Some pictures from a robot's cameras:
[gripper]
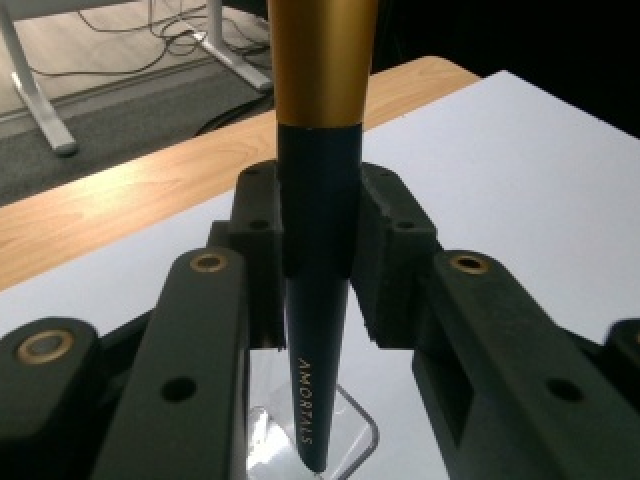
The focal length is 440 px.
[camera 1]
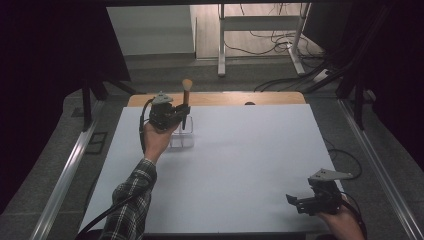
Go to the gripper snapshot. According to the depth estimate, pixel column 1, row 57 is 157.3 cm from the camera.
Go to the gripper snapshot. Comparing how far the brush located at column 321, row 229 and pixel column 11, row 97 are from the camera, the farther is pixel column 11, row 97.
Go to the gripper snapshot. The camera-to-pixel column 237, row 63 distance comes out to 174.0 cm.
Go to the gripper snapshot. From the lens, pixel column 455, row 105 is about 48.0 cm away.
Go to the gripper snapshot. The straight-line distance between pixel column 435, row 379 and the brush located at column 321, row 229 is 4.1 cm.
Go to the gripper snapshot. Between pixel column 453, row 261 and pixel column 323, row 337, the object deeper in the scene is pixel column 323, row 337.
